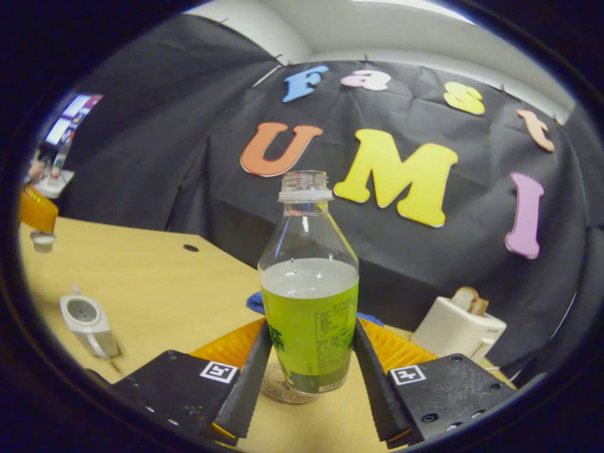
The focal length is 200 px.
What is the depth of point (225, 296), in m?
0.397
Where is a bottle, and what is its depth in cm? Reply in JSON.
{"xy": [308, 260], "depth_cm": 10.7}
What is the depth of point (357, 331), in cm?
12.1
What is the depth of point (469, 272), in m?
0.447
